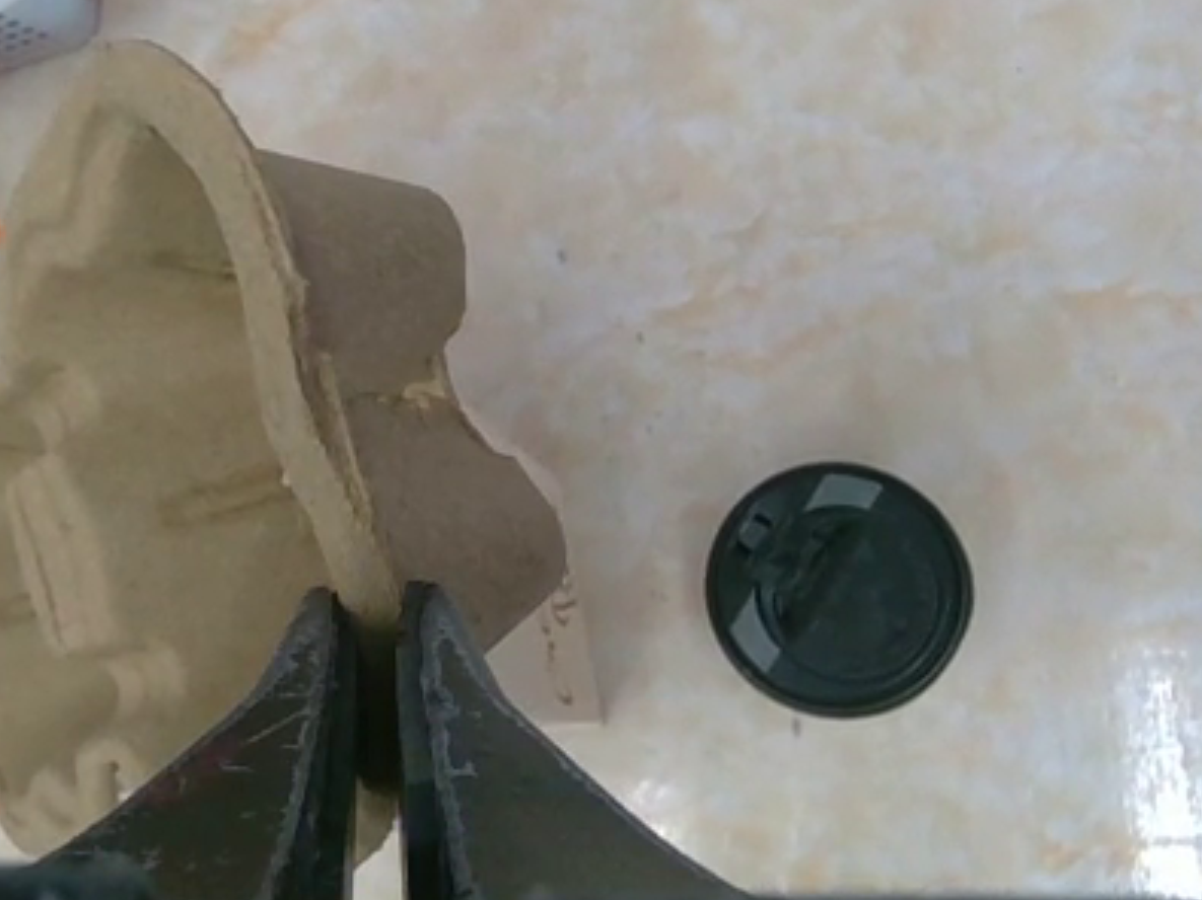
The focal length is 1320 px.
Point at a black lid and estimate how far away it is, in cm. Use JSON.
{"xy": [835, 560], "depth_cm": 45.7}
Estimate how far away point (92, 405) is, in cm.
20.4
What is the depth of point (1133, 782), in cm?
49.8
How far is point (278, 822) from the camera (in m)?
0.080
